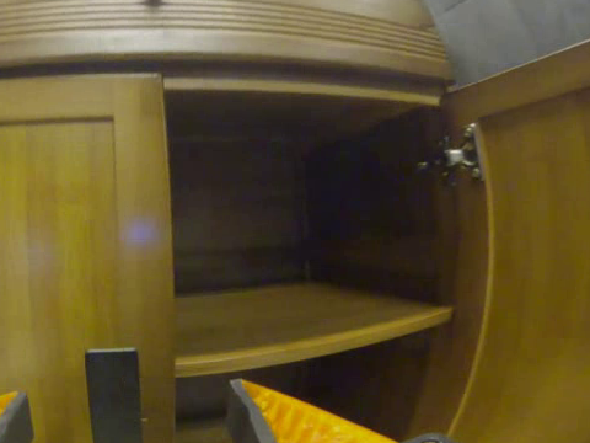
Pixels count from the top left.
Pixel (160, 342) appears at a camera distance of 23.8 centimetres.
From the camera's viewpoint, the closer of pixel (172, 283) and pixel (302, 283) is pixel (172, 283).
The distance between the lens and pixel (295, 282) is 65.7 centimetres.
The distance from the camera to pixel (384, 209) is 50.8 centimetres.
Pixel (101, 292) has a depth from the camera of 22.1 centimetres.
The distance of pixel (160, 342) from pixel (295, 282) is about 42.9 centimetres.
